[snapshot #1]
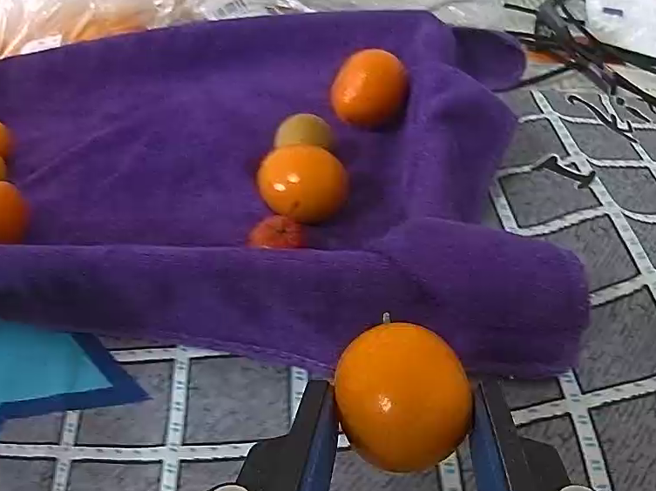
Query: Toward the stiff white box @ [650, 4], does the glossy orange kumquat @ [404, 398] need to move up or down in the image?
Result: Up
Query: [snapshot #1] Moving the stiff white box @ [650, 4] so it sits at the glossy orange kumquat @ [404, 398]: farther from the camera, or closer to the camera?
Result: Closer
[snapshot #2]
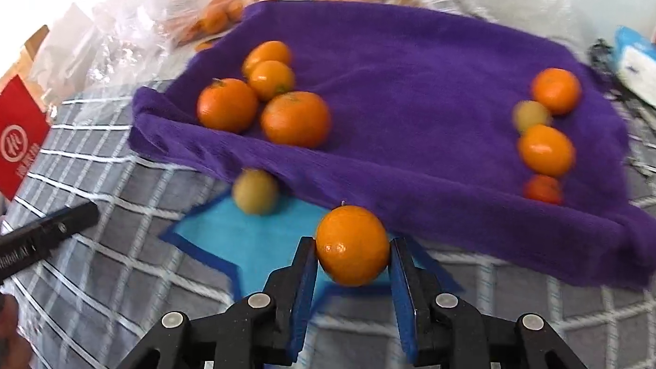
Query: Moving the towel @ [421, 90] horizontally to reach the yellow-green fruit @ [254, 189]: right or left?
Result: Left
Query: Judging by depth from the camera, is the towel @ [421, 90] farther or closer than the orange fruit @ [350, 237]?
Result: Farther
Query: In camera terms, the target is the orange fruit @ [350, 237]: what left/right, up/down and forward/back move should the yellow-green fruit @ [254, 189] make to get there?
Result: 5.1 cm to the right, 1.5 cm down and 3.9 cm back
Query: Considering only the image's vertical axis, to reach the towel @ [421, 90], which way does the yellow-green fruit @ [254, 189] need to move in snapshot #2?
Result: Up
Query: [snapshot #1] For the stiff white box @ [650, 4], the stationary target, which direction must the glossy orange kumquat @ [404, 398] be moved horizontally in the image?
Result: Right
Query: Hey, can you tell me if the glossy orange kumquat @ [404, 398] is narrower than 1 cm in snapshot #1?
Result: Nope
